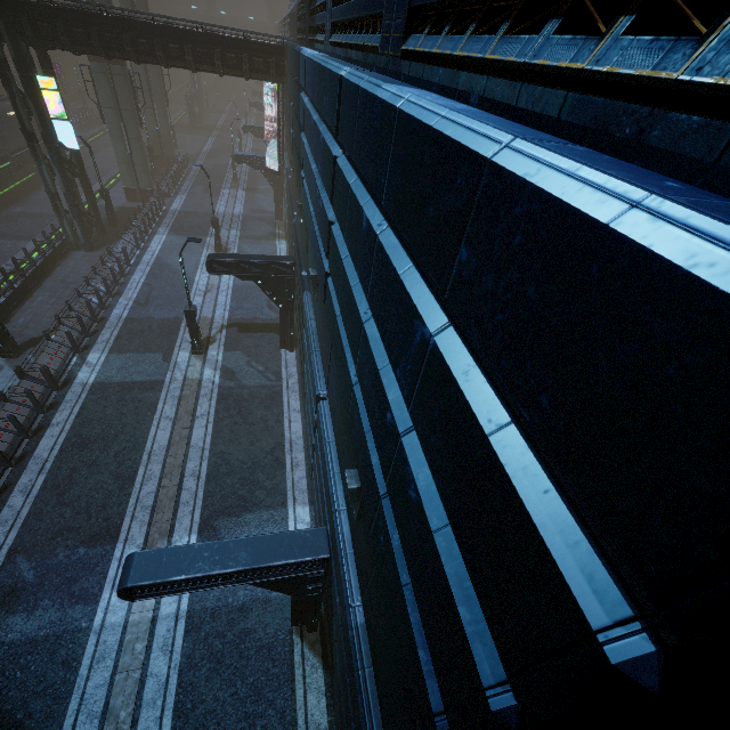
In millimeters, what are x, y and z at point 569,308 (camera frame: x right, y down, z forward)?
(647, -179, 1154)

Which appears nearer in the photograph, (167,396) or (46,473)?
(46,473)

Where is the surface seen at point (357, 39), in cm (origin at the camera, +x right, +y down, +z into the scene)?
(-12, -507, 568)

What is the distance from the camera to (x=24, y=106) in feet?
61.0

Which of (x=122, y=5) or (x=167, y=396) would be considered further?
(x=122, y=5)

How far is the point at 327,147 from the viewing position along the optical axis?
5930mm

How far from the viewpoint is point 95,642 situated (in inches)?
362

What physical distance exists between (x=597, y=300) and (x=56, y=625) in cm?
1375

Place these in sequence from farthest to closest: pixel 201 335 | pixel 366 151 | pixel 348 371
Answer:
pixel 201 335
pixel 348 371
pixel 366 151

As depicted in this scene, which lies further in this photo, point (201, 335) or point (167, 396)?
point (201, 335)

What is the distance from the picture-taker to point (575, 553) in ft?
4.00

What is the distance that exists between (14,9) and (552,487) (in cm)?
2695

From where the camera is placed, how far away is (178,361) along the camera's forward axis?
17.1 metres

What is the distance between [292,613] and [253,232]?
27.2m

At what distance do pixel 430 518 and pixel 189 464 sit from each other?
13144 millimetres

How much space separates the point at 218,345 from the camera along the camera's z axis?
1839 centimetres

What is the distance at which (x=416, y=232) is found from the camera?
2.36 meters

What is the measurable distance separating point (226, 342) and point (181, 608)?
11.8 metres

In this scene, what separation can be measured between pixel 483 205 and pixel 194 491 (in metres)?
13.6

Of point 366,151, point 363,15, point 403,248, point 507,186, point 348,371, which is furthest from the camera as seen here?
point 363,15

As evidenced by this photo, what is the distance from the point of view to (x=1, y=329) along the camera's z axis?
1545cm

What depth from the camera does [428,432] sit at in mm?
2268

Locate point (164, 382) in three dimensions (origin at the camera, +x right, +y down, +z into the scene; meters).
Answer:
(-8.78, 0.78, 16.02)
